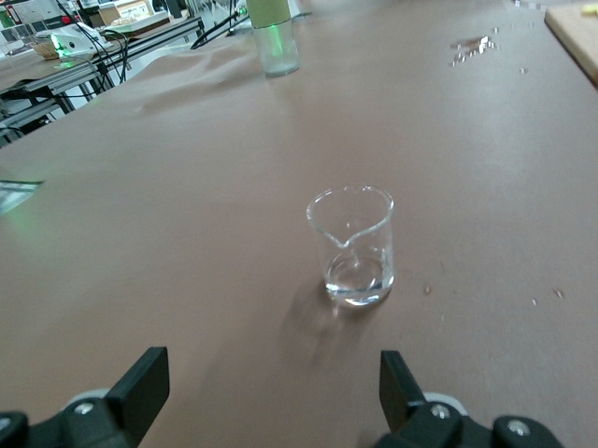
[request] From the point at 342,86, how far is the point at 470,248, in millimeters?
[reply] 384mm
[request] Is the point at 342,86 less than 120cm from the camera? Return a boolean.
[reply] True
